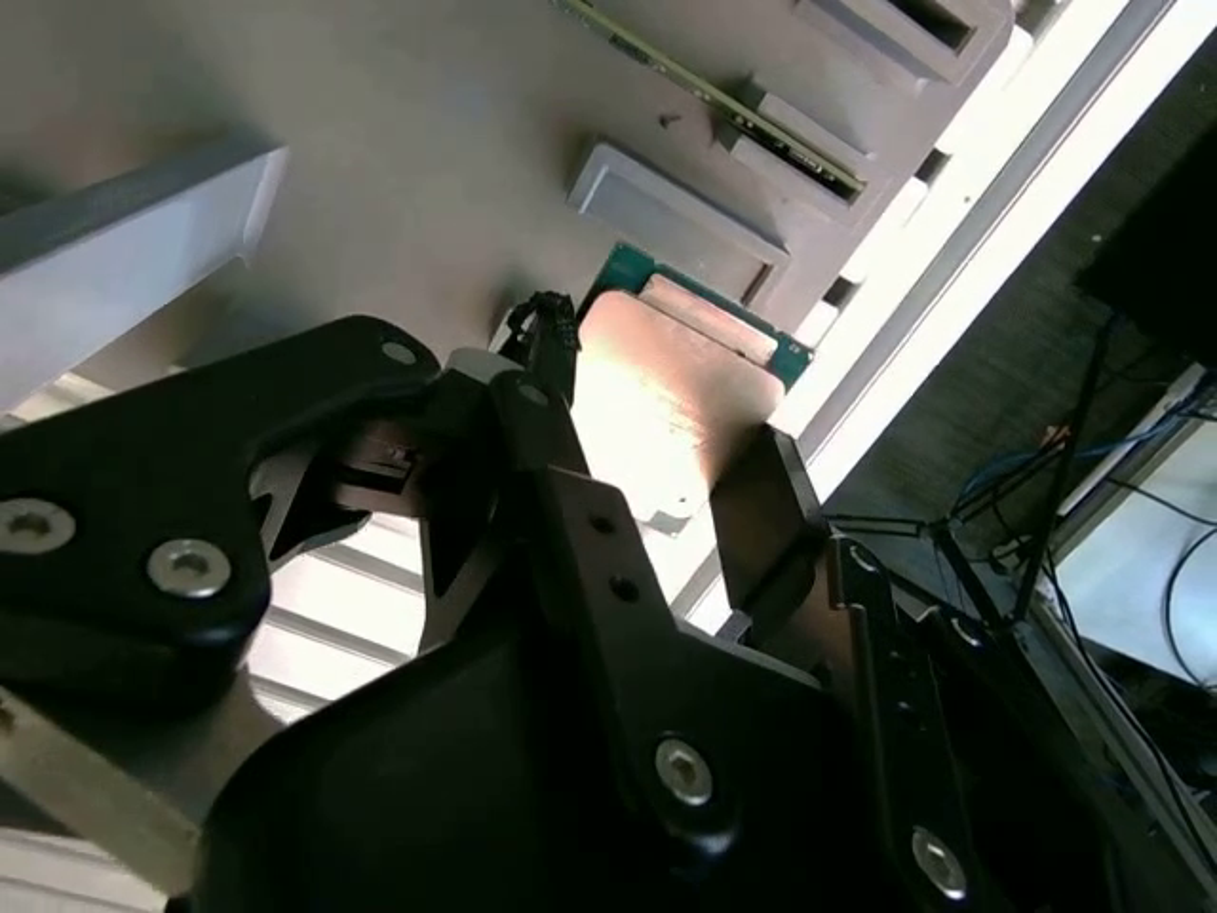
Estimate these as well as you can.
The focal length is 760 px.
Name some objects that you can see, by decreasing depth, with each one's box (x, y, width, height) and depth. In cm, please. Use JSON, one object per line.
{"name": "blue cable", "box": [956, 401, 232, 103], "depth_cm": 119.9}
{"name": "black monitor", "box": [1078, 126, 139, 241], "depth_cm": 96.0}
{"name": "gray metal block", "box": [569, 143, 220, 161], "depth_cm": 18.7}
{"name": "green memory module", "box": [551, 0, 314, 202], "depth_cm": 17.1}
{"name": "gray metal block", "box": [0, 135, 287, 278], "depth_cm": 12.3}

